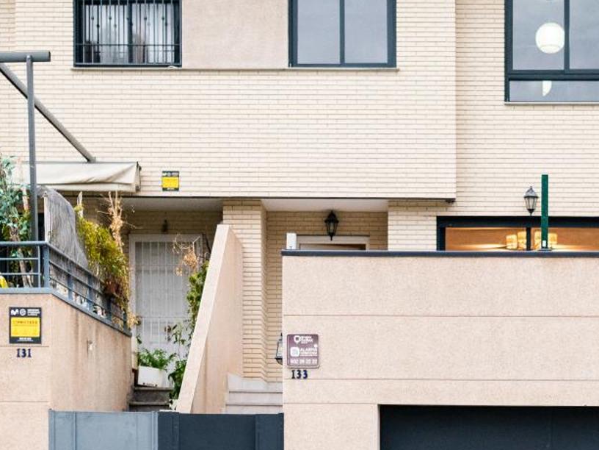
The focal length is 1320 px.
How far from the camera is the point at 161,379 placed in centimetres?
1648

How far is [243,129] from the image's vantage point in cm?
1736

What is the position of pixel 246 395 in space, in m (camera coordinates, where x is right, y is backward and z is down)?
(-0.61, -15.34, 1.97)

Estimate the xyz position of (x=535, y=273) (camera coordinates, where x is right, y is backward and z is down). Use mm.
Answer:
(2211, -12293, 450)

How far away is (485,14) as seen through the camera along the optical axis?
17.6 m

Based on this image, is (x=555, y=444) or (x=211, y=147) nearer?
(x=555, y=444)

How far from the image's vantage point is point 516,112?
57.5 feet

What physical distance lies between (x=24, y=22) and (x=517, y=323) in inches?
337

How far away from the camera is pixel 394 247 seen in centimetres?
1767

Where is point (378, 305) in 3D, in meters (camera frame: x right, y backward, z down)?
(0.74, -12.40, 0.76)

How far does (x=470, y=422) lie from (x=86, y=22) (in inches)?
325

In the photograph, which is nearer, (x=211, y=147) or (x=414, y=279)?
(x=414, y=279)

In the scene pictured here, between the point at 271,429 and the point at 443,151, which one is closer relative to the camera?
the point at 271,429

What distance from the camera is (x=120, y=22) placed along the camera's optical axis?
17782mm

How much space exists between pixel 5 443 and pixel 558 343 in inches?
208

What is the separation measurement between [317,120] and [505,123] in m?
2.52

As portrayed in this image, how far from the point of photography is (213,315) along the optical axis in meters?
14.7

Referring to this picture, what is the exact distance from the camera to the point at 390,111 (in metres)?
17.2

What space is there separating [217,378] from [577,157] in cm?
580

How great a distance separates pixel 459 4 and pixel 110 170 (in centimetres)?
514

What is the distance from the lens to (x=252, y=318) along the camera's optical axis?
17404mm
